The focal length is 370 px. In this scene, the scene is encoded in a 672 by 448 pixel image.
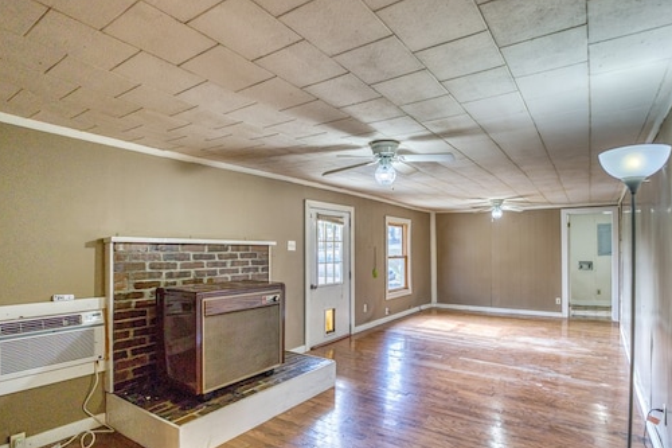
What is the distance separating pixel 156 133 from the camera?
9.67ft

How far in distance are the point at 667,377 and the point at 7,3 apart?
375 cm

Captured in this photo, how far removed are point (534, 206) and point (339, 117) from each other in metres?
5.92

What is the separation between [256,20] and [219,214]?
270cm

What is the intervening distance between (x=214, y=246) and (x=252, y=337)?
110cm

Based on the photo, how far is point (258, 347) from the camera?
3.17m

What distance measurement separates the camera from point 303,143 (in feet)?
10.3

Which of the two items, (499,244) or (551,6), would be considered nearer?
(551,6)

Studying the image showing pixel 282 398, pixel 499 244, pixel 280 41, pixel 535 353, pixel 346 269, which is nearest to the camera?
pixel 280 41

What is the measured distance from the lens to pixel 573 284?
26.9 ft

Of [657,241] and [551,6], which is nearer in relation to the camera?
[551,6]

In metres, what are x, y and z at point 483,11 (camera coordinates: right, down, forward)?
(0.54, -0.76, 1.37)

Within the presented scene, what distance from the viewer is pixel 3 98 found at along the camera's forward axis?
7.71 ft

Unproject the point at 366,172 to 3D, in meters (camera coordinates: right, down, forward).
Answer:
(0.36, -0.57, 4.29)

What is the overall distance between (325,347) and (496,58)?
14.0 feet

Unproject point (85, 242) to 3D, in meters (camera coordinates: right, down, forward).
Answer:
(-1.88, 0.15, 2.96)

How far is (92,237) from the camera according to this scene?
299 cm

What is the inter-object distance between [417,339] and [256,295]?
3.18 meters

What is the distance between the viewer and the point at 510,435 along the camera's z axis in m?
2.59

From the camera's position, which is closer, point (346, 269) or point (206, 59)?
point (206, 59)

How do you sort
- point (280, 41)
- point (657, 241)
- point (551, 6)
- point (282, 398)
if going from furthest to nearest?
point (282, 398) > point (657, 241) > point (280, 41) > point (551, 6)

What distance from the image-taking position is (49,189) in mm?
2794

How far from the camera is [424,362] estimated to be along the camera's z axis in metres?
4.36
